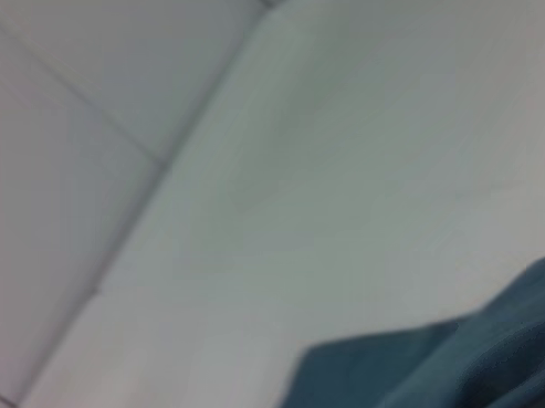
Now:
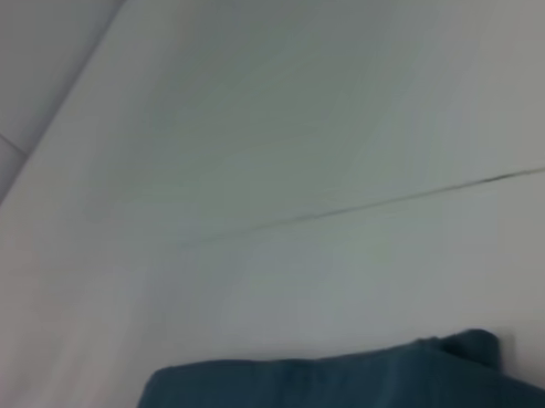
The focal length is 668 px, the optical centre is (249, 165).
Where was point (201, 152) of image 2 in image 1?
[344, 148]
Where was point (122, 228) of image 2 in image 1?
[263, 225]
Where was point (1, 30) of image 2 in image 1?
[145, 48]
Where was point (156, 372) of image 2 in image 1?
[307, 359]
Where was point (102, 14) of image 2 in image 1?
[236, 33]
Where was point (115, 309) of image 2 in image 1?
[260, 301]
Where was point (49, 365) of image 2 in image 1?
[194, 356]
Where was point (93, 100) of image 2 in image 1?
[229, 111]
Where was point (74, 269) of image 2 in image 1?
[216, 266]
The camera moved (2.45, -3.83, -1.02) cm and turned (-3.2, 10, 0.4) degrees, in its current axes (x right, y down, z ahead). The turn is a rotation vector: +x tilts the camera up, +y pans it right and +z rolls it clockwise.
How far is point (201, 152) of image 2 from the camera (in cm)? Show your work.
Same point in image 1: (344, 148)
Lens distortion: small
Without the rotation = (344, 148) rotated by (3.2, -10, -0.4) degrees = (227, 111)
Shift in y = 111 - 152 = -41 px
Pixels from centre = 111 - 165 = -54 px
Depth = (focal length * move down - pixels from centre * move ahead) / shift = (668 * (-3.83) - (-54) * (-1.02)) / (-41) = (-2558.44 - 55.08) / (-41) = -2613.52 / (-41) = 63.7 cm
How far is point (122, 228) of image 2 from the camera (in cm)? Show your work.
Same point in image 1: (263, 225)
Lens distortion: small
Without the rotation = (263, 225) rotated by (3.2, -10, -0.4) degrees = (146, 188)
Shift in y = 188 - 228 = -40 px
Pixels from centre = 188 - 165 = 23 px
Depth = (focal length * move down - pixels from centre * move ahead) / shift = (668 * (-3.83) - 23 * (-1.02)) / (-40) = (-2558.44 - (-23.46)) / (-40) = -2534.98 / (-40) = 63.4 cm
